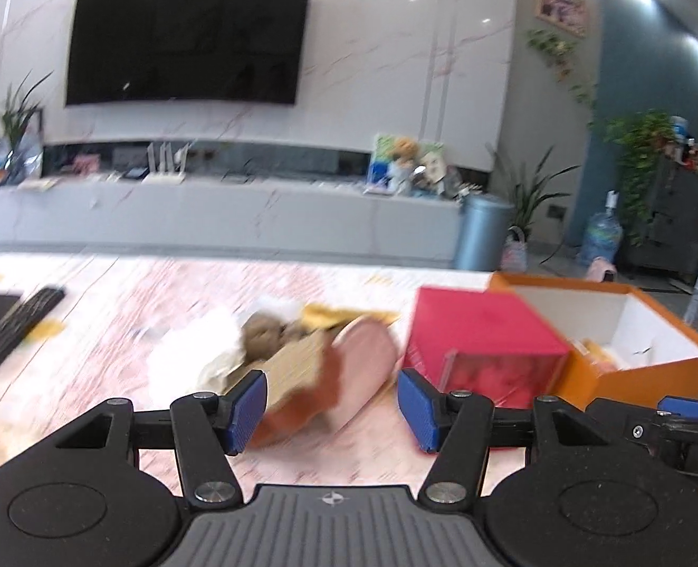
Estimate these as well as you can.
Estimate the distance between the camera and the open orange box at [647, 353]. Use cm. Use a full sentence.
The camera sees the open orange box at [647, 353] at a depth of 46.6 cm.
Which is further off, the marbled desk at [120, 322] or the spot at [530, 71]? Use a full sentence.
In terms of distance to the camera, between the marbled desk at [120, 322] and the spot at [530, 71] the larger belongs to the spot at [530, 71].
Tell me if the spot at [28, 162] is beyond 60 cm from the camera. Yes or no?
yes
Find the real distance, not the image one, between the marbled desk at [120, 322] and the red-lidded box at [484, 348]. Use cm. Use a full sentence.
In the real scene, the marbled desk at [120, 322] and the red-lidded box at [484, 348] are separated by 41.9 cm, point to point.
How far apart are the open orange box at [647, 353] and the spot at [503, 74] in real space, point to point (cm)? Use a full sentence.
Measured point to point, the open orange box at [647, 353] and the spot at [503, 74] are 199.2 cm apart.
does the camera sit more than 16 cm from the red-lidded box at [484, 348]
Yes or no?
yes
